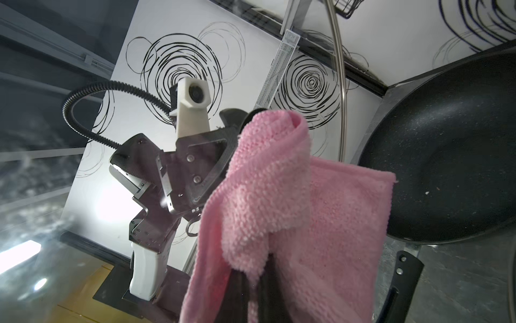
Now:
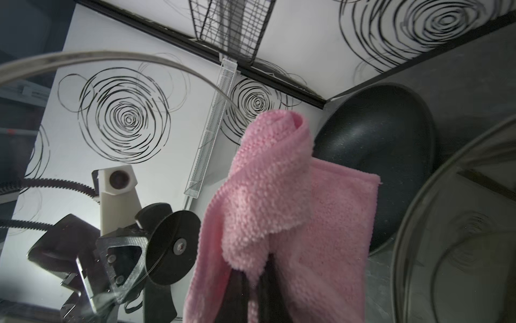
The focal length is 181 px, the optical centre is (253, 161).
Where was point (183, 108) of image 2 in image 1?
[236, 80]
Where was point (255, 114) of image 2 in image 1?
[307, 94]
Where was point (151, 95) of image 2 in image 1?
[207, 64]
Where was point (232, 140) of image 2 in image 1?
hidden
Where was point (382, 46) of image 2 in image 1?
[490, 17]
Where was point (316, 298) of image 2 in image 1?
on the gripper
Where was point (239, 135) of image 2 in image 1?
hidden
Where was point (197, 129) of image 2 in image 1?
[247, 102]
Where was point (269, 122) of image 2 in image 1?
moved
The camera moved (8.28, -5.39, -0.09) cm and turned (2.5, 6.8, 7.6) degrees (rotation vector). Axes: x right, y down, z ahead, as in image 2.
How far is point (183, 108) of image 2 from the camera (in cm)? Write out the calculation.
Same point in image 1: (236, 80)
Lens distortion: small, but non-square pixels can throw off triangulation
Depth: about 68.2 cm
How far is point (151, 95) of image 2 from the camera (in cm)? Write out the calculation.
Same point in image 1: (207, 64)
Lens distortion: small, but non-square pixels can throw off triangulation
Depth: about 66.7 cm
